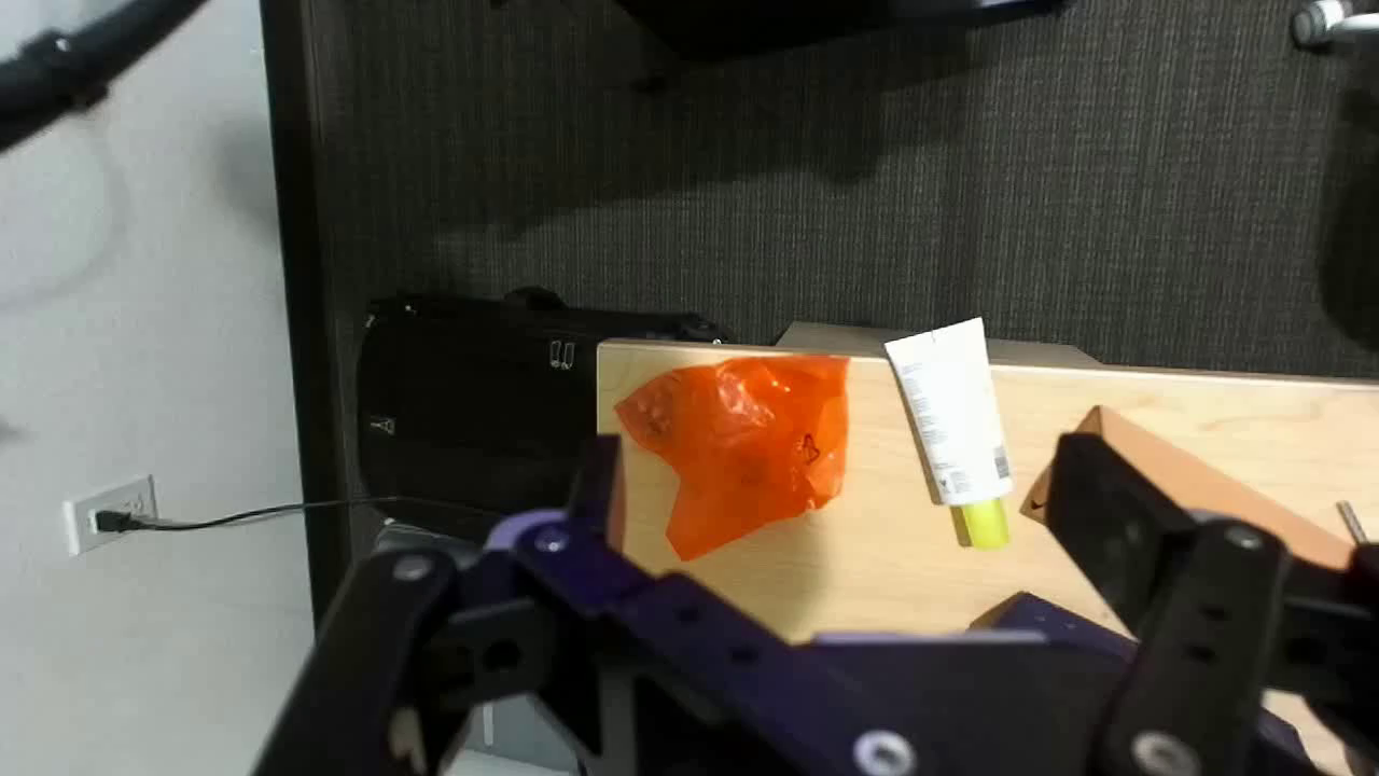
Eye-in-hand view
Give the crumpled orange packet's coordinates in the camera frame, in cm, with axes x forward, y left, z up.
(46.6, -3.0, -3.0)
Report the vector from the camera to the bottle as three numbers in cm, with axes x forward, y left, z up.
(43.8, -14.5, -1.6)
